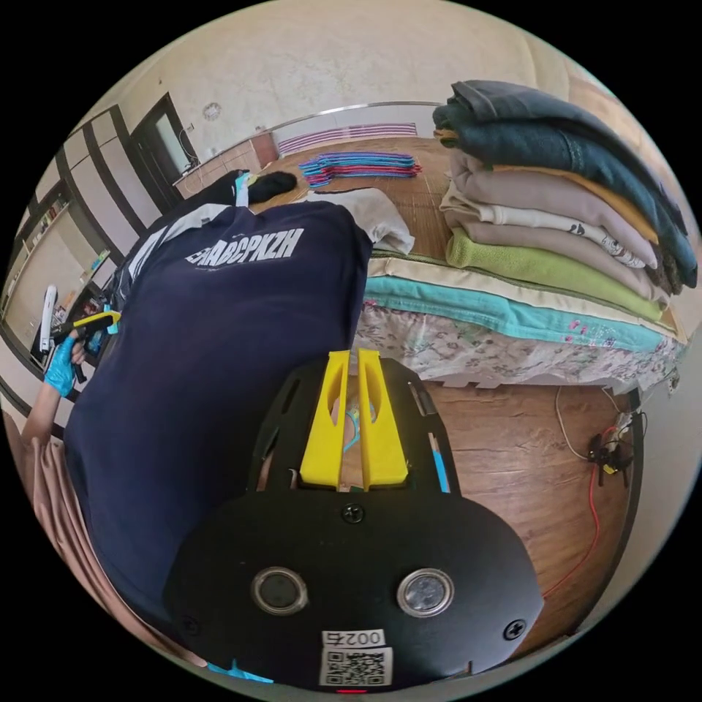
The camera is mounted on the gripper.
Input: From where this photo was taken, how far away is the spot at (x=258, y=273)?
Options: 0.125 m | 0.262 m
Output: 0.262 m
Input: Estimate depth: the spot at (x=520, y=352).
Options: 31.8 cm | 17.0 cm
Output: 31.8 cm
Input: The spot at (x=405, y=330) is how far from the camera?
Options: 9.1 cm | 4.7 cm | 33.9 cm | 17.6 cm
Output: 33.9 cm
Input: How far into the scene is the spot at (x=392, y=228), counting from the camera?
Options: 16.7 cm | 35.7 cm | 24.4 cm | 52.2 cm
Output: 24.4 cm
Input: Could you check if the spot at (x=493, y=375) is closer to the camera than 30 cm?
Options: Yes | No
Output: No
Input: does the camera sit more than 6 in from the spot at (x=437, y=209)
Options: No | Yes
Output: Yes
